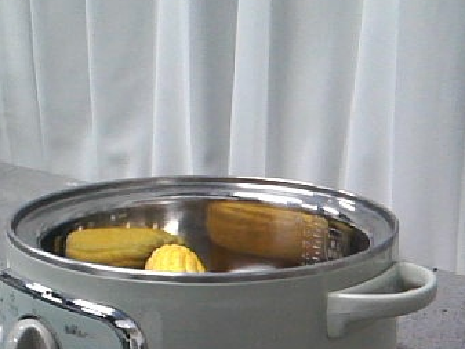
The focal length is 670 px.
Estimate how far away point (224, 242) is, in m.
0.539
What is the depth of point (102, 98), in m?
1.045
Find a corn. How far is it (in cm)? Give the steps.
Pixel: (173, 257)
Endpoints: (150, 257), (198, 259)
Span in pixels = √((198 − 150)² + (259 − 257)²) = 48 px
Actual span ≈ 3.5 cm
Depth = focal length × actual span ÷ span in pixels = 670 × 3.5 ÷ 48 = 48.9 cm
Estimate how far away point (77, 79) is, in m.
1.088
